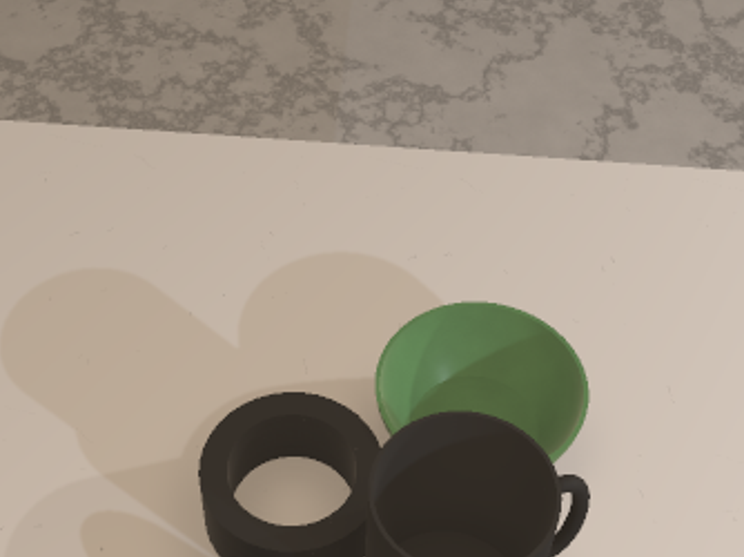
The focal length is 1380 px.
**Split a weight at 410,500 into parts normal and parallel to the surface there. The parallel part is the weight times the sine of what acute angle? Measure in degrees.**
89°

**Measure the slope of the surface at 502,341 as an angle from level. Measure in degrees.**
64°

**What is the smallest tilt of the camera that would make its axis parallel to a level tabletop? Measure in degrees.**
51°

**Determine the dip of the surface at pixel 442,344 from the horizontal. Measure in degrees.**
63°

